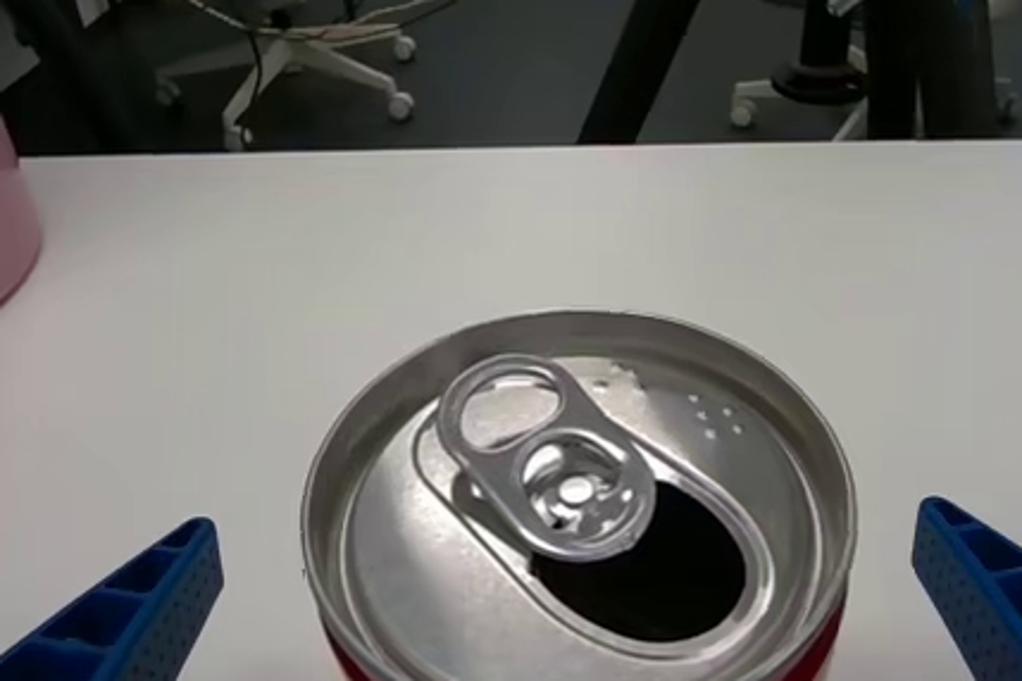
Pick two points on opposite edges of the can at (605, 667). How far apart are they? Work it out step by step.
Real size ≈ 4.2 cm
Edges: (341, 667), (827, 667)
Size in the image = 827 − 341 = 486 px
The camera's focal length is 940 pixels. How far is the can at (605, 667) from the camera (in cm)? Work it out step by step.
Distance from the camera = focal length × real size ÷ size in the image = 940 × 4.2 ÷ 486 = 8.1 cm
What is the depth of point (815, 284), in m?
0.291
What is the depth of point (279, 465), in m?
0.234
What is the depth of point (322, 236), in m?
0.324
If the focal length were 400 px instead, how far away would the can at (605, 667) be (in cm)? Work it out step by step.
Distance from the camera = focal length × real size ÷ size in the image = 400 × 4.2 ÷ 486 = 3.5 cm
